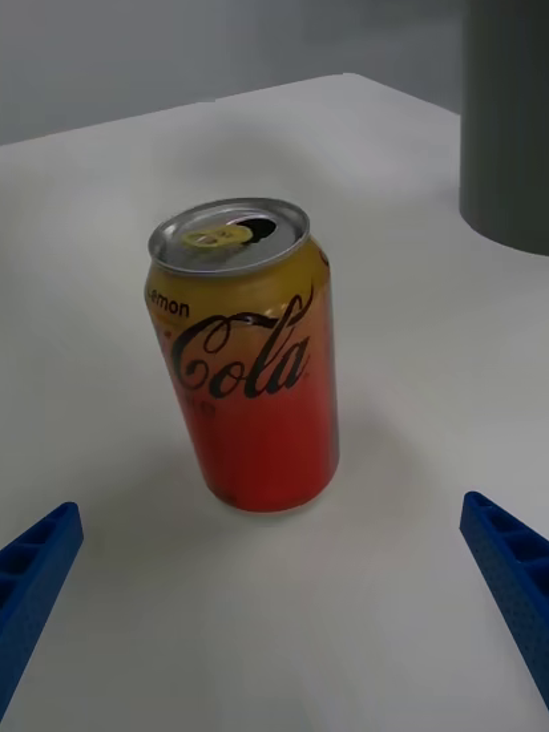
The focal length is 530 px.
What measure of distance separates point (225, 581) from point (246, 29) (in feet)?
4.95

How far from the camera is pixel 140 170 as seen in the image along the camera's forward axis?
0.59 m

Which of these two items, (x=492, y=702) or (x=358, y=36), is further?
(x=358, y=36)

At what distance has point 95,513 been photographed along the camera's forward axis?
0.23 metres

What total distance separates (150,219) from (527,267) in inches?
12.64

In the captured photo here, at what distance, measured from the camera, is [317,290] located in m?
0.17

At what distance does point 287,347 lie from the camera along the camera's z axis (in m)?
0.17

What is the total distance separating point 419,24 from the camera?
4.931 ft

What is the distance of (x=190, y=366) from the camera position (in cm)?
17.6

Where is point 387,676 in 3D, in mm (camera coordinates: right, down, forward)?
(38, 104, 174)

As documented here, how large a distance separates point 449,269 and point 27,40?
130.6 centimetres

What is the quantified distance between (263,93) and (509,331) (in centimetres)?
65.0

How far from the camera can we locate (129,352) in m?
0.33

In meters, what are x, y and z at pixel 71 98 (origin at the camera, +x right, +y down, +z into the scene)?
(-0.519, -0.683, 1.315)

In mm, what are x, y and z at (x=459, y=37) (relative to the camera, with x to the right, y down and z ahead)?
(563, -1001, 1565)

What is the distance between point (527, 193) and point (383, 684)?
0.32 meters

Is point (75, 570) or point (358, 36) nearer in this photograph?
point (75, 570)

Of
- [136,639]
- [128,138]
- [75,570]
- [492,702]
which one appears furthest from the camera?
[128,138]

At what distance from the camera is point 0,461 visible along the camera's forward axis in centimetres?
26.2

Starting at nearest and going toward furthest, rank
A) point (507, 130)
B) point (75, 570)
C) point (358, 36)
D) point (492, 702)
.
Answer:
point (492, 702) → point (75, 570) → point (507, 130) → point (358, 36)

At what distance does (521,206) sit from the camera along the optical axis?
1.181ft

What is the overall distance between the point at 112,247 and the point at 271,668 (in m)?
0.36

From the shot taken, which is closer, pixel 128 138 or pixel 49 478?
pixel 49 478
